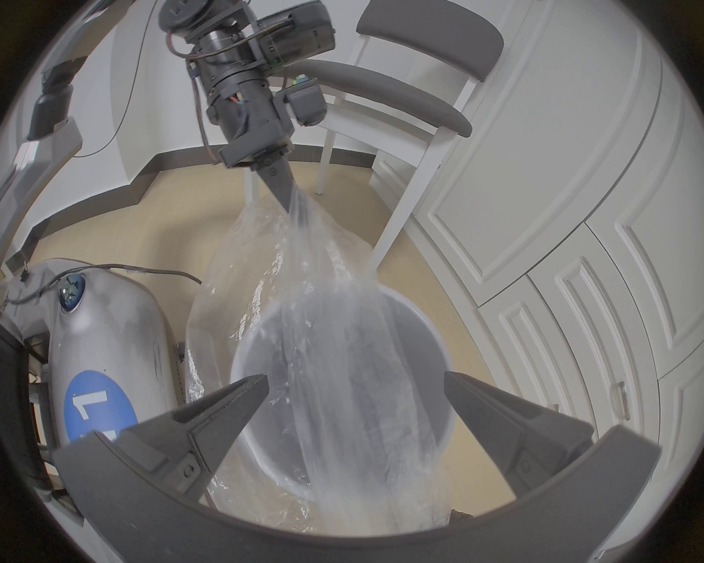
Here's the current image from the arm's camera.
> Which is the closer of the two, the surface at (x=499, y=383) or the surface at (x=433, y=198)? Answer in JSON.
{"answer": "surface at (x=499, y=383)"}
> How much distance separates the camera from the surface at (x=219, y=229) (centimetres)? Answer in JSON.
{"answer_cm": 50.5}
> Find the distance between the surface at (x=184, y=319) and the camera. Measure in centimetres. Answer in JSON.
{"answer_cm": 33.4}
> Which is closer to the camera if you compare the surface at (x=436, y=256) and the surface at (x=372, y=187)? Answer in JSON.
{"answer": "surface at (x=436, y=256)"}
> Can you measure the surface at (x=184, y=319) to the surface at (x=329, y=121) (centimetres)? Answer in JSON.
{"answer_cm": 48.2}
